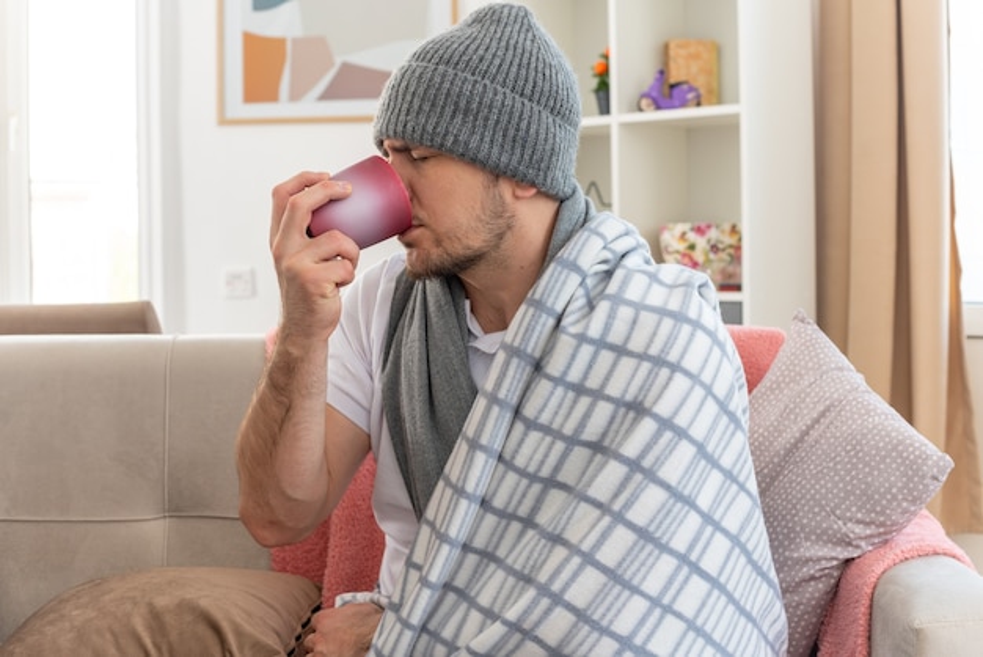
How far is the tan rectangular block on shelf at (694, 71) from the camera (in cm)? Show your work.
Endpoints: (702, 39), (702, 105)
Physical size ≈ 17.4 cm
Size in pixels = 105 − 39 = 66 px
Focal length ≈ 1340 px
Depth = focal length × physical size / size in pixels = 1340 × 17.4 / 66 = 353.3 cm
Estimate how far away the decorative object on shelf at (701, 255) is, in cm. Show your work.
Endpoints: (660, 256), (741, 256)
Physical size ≈ 20.8 cm
Size in pixels = 741 − 660 = 81 px
Depth = focal length × physical size / size in pixels = 1340 × 20.8 / 81 = 344.1 cm
